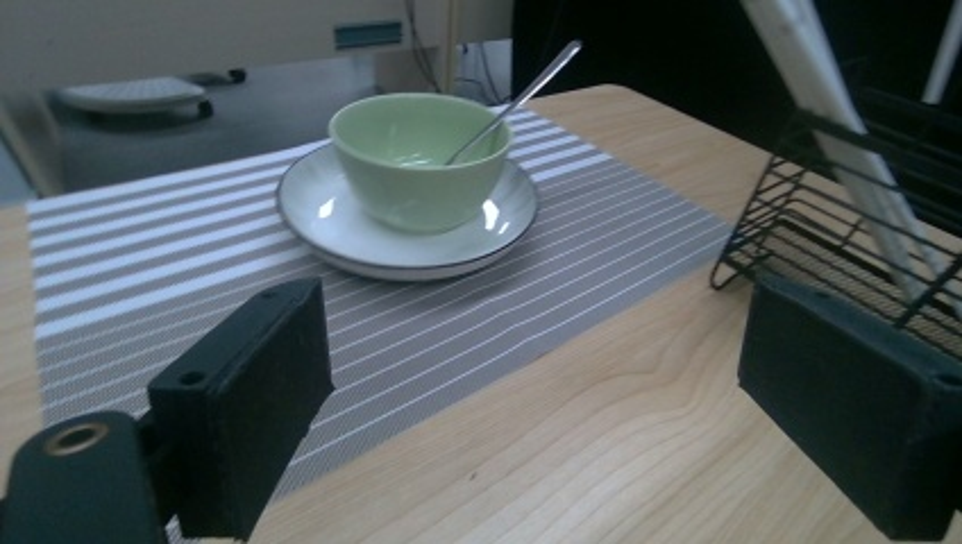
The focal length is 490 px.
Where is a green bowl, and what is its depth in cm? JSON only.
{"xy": [398, 132], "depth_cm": 37.4}
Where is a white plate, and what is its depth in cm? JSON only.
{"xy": [445, 250], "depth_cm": 33.4}
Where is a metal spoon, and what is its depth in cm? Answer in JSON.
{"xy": [572, 48], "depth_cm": 34.1}
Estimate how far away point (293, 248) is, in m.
0.334
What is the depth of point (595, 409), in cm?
25.6
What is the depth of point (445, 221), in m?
0.328
